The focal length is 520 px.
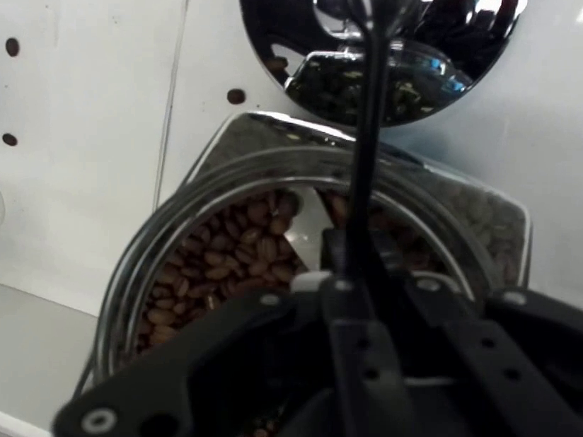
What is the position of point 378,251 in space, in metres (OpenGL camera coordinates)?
(0.025, -0.010, -0.155)

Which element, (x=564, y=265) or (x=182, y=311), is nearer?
(x=182, y=311)

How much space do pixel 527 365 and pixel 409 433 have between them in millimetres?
32

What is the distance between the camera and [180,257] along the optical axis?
207 millimetres

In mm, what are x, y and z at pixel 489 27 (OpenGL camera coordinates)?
(85, 83, -230)

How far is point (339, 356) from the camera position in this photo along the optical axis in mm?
95

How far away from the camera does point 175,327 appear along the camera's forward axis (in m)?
0.227

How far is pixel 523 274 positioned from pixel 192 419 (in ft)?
0.476

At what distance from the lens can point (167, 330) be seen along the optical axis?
0.221 meters

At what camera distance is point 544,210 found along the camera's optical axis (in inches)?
10.69

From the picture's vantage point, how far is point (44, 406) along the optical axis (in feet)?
1.077

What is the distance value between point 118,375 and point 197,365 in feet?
0.048

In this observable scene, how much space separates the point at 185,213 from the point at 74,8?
0.615 feet

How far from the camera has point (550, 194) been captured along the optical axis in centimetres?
26.7

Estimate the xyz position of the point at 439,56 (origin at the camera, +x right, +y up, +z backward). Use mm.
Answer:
(67, 73, -239)

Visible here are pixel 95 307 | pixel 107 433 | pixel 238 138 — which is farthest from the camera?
pixel 95 307

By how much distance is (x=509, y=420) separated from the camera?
7.8 cm

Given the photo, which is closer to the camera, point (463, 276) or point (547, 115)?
point (463, 276)

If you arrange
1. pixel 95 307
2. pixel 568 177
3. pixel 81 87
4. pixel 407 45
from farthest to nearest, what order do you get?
pixel 95 307, pixel 81 87, pixel 568 177, pixel 407 45

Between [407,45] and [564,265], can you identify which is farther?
[564,265]

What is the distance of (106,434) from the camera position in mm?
81

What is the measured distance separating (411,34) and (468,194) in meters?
0.083

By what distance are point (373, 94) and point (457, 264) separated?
2.46 inches
